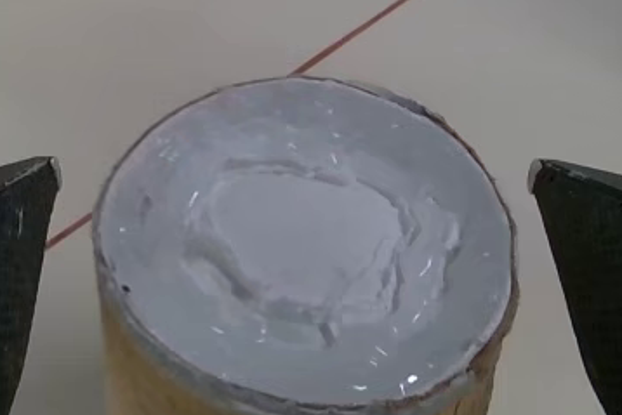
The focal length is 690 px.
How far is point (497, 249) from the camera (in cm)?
8.2
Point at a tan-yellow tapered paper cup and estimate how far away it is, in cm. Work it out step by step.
Location: (303, 237)
Endpoints: (103, 311), (513, 311)
Span in the image = 513 − 103 = 410 px
Actual span ≈ 4.7 cm
Distance from the camera = focal length × actual span / span in the image = 690 × 4.7 / 410 = 7.9 cm
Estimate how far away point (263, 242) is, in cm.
8.2
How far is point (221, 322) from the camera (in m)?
0.07
